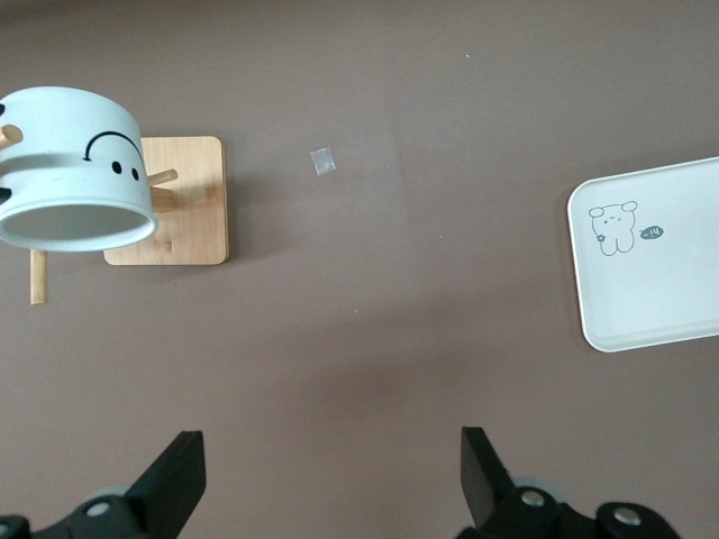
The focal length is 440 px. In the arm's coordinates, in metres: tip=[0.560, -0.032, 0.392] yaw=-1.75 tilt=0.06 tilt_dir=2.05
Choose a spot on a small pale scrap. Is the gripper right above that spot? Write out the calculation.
Small pale scrap: pixel (322, 160)
Spot straight below the gripper: (370, 283)
Offset right in the image ≈ -0.058 m
Offset up in the image ≈ 0.157 m
Image right, in the arm's axes = (cos(yaw), sin(yaw)) = (cos(-1.75), sin(-1.75)) = (-0.178, -0.984)
Image up, in the arm's axes = (-sin(yaw), cos(yaw)) = (0.984, -0.178)
Move = offset right * image right + offset up * image up = -0.058 * (-0.178, -0.984) + 0.157 * (0.984, -0.178) = (0.165, 0.029) m
New position = tip + move = (0.560, -0.032) + (0.165, 0.029) = (0.725, -0.003) m
Length of the move = sqrt(0.165^2 + 0.029^2) = 0.168 m
Lined up (within 0.02 m)? 0.168 >= 0.02, so no
